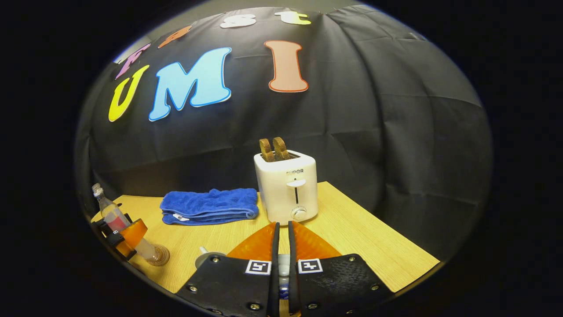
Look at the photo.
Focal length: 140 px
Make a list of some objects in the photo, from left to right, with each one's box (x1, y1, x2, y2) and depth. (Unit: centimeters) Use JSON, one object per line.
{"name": "blue towel", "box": [160, 188, 258, 225], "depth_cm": 36.2}
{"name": "white toaster", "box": [254, 150, 318, 225], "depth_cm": 28.0}
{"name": "toast slice", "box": [259, 139, 275, 162], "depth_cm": 34.8}
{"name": "toast slice", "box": [273, 136, 290, 161], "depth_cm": 35.9}

